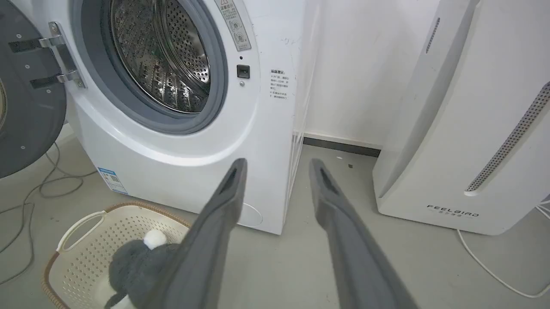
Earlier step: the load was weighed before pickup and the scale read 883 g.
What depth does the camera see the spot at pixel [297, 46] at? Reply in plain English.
The estimated depth of the spot at pixel [297, 46] from the camera is 30.7 centimetres.
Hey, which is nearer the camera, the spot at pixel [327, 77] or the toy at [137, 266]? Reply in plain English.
Comparing the spot at pixel [327, 77] and the toy at [137, 266], the smaller distance from the camera belongs to the toy at [137, 266].
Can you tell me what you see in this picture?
Between two gripper fingers I see a white front-loading machine with its round door open, a basket holding a grey plush item on the floor, and a tall white appliance on the right.
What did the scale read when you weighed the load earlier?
883 g
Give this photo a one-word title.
Laundry
